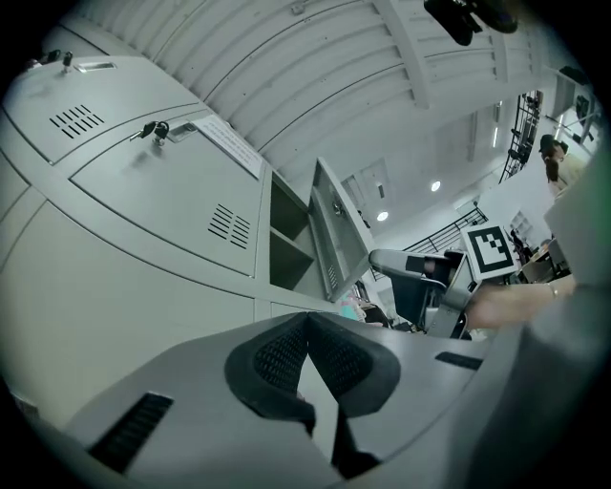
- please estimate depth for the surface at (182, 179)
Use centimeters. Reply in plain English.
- Roughly 16.4 cm from the viewpoint.
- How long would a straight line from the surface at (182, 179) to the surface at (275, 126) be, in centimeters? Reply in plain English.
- Just about 147.0 cm.
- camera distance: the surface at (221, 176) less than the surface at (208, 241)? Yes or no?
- no
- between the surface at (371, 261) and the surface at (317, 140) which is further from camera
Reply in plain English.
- the surface at (317, 140)
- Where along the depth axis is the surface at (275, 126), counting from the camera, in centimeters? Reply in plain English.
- 118.4 cm, roughly.
